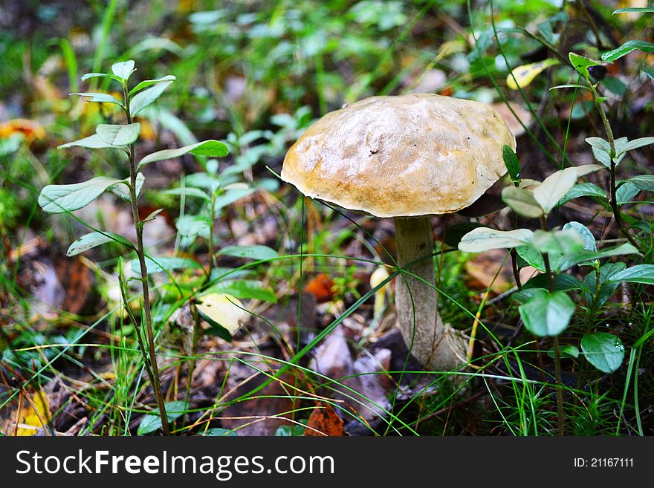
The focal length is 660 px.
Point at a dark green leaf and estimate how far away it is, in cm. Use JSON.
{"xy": [594, 255], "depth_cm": 20.6}
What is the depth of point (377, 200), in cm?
24.2
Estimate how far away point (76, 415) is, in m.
0.309
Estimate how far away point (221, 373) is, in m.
0.334
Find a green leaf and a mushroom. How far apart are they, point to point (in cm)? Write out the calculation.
Green leaf: at (186, 149), depth: about 23.6 cm
Mushroom: at (406, 187), depth: about 24.0 cm
Offset across the image: about 8.0 cm
Depth offset = 24.0 - 23.6 = 0.4 cm
Straight-line distance = sqrt(offset across the image^2 + depth offset^2) = sqrt(8.0^2 + 0.4^2) = 8.0 cm
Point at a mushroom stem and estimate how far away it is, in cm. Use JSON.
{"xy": [424, 300], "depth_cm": 30.2}
